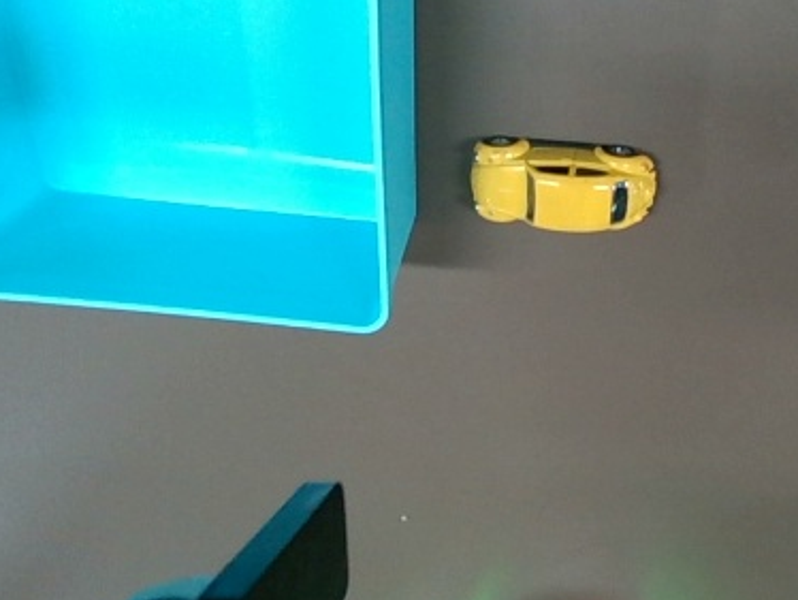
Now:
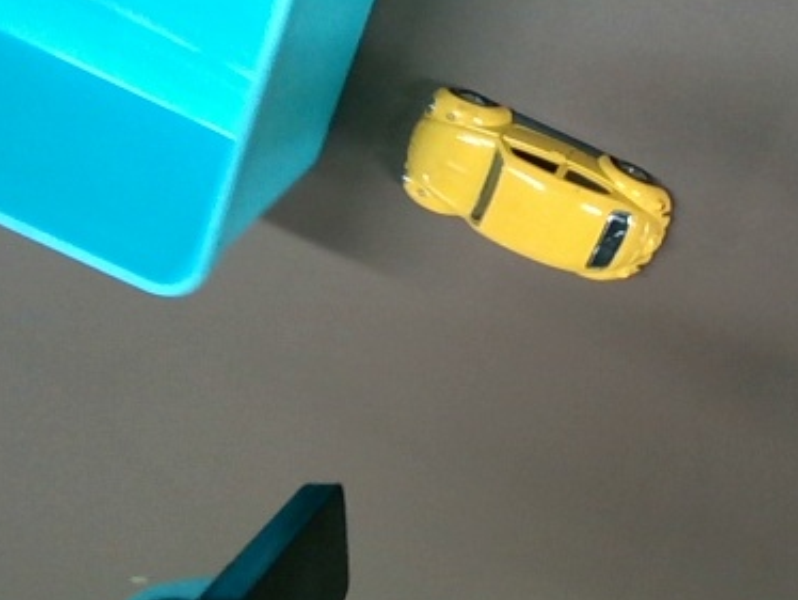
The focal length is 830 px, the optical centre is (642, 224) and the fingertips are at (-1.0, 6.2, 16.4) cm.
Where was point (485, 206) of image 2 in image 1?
[533, 208]
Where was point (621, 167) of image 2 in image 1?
[611, 150]
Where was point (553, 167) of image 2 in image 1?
[566, 170]
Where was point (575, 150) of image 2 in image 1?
[576, 151]
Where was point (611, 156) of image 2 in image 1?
[602, 145]
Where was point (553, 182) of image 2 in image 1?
[569, 180]
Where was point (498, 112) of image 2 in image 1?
[519, 144]
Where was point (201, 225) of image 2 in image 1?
[374, 282]
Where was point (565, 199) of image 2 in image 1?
[581, 187]
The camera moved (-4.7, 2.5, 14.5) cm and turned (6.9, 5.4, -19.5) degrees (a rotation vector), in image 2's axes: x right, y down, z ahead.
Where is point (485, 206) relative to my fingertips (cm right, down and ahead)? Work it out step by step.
Same point in image 1: (533, 208)
Lens distortion: small
Without the rotation = (533, 208) rotated by (-6.9, -5.4, 19.5) degrees = (448, 257)
Shift in y = 257 − 206 = 51 px
Pixels from centre = 257 − 224 = 33 px
Depth = (focal length × move down − pixels from centre × move ahead) / shift = (830 × 2.5 − 33 × 14.5) / 51 = (2075 − 478.5) / 51 = 1596.5 / 51 = 31.3 cm
Right of the camera = (x − centre x) × depth / focal length = (485 − 642) × 31.3 / 830 = -5.9 cm
Down from the camera = (y − centre y) × depth / focal length = (206 − 224) × 31.3 / 830 = -0.7 cm
Offset = (right, down, depth) − fingertips = (-5.9, -0.7, 31.3) − (-1.0, 6.2, 16.4) = (-4.9, -6.9, 14.9) cm
Between the fingers? no
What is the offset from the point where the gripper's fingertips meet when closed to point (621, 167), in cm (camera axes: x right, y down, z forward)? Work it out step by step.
Same point in image 1: (611, 150)
Lens distortion: small
Without the rotation = (611, 150) rotated by (-6.9, -5.4, 19.5) degrees = (544, 229)
Shift in x = 544 − 621 = -77 px
Pixels from centre = 544 − 642 = -98 px
Depth = (focal length × move right − pixels from centre × move ahead) / shift = (830 × (-4.7) − (-98) × 14.5) / (-77) = (-3901 − (-1421)) / (-77) = -2480 / (-77) = 32.2 cm
Right of the camera = (x − centre x) × depth / focal length = (621 − 642) × 32.2 / 830 = -0.8 cm
Down from the camera = (y − centre y) × depth / focal length = (167 − 224) × 32.2 / 830 = -2.2 cm
Offset = (right, down, depth) − fingertips = (-0.8, -2.2, 32.2) − (-1.0, 6.2, 16.4) = (0.2, -8.4, 15.8) cm
Between the fingers? no
